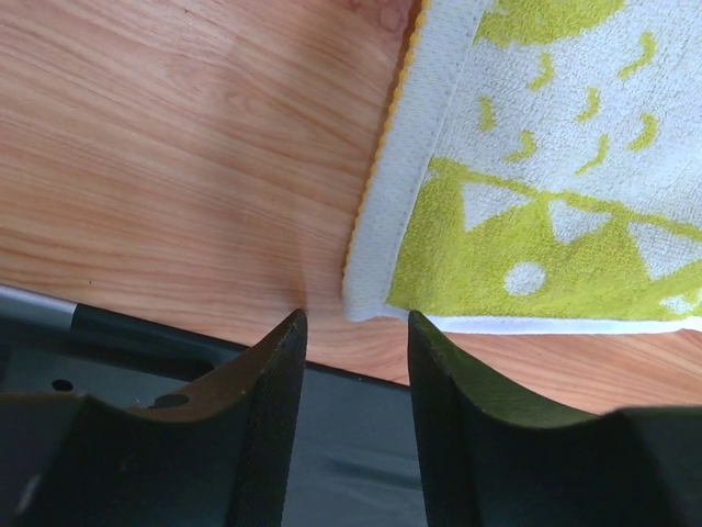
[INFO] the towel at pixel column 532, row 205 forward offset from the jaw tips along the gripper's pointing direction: 0.022 metres.
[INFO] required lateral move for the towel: Right.
